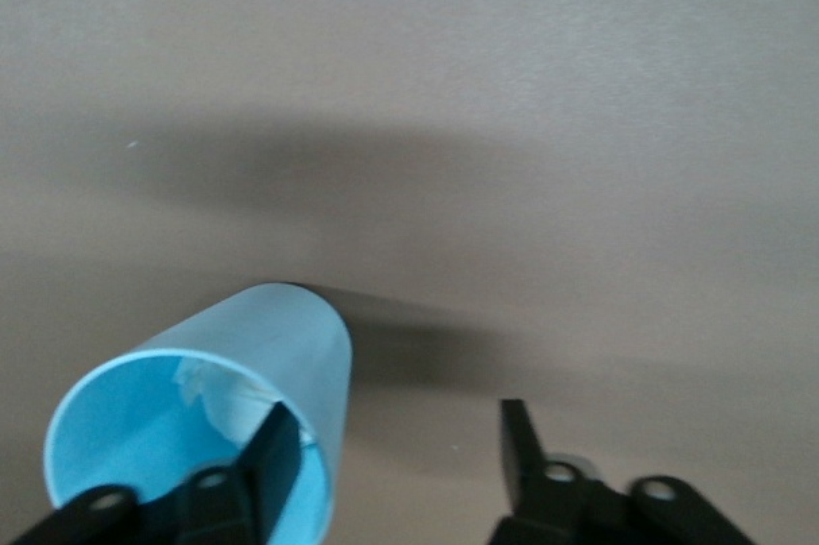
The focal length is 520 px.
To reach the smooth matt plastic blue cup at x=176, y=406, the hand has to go left.
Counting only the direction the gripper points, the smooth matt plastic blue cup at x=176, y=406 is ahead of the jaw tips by 30 millimetres.
